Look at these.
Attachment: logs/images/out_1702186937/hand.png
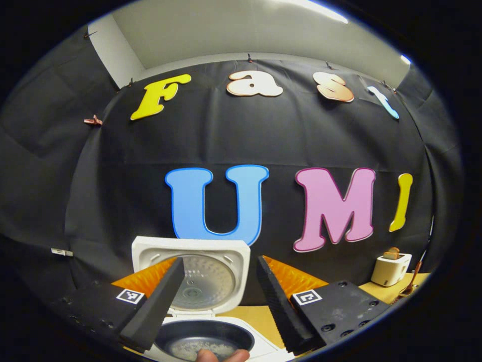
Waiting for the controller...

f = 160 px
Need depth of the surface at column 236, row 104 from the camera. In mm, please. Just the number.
555
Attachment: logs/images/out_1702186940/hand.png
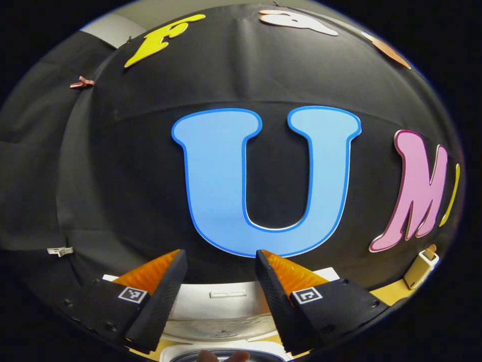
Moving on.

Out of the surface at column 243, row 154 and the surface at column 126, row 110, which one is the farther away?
surface at column 126, row 110
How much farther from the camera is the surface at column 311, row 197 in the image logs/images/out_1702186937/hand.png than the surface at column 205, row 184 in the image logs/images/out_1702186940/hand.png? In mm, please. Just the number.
198
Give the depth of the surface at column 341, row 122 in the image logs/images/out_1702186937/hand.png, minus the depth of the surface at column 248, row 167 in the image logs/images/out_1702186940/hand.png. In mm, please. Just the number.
258
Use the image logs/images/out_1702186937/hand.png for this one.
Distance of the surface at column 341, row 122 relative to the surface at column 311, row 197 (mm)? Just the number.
376
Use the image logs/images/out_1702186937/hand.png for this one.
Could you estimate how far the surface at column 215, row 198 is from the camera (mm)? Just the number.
485
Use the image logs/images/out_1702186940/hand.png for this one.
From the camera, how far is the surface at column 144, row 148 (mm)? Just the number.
313
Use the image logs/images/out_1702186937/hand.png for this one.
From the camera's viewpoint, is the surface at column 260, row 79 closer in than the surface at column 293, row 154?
No.
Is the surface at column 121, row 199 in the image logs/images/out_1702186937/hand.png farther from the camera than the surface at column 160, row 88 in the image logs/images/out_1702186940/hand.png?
Yes.
